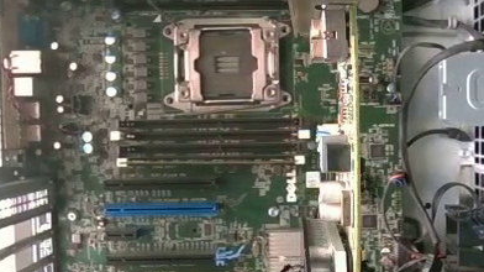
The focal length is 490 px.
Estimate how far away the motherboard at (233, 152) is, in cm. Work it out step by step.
Actual size ≈ 28.9 cm
Endpoints: (42, 152), (398, 152)
Size in pixels = 398 - 42 = 356 px
Depth = focal length · actual size / size in pixels = 490 · 28.9 / 356 = 39.8 cm
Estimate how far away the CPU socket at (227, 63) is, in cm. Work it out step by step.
Actual size ≈ 8.3 cm
Endpoints: (175, 65), (278, 63)
Size in pixels = √((278 - 175)² + (65 - 63)²) = 103 px
Depth = focal length · actual size / size in pixels = 490 · 8.3 / 103 = 39.5 cm
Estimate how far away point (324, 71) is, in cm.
39.9
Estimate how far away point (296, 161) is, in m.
0.386
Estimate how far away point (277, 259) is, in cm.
39.9
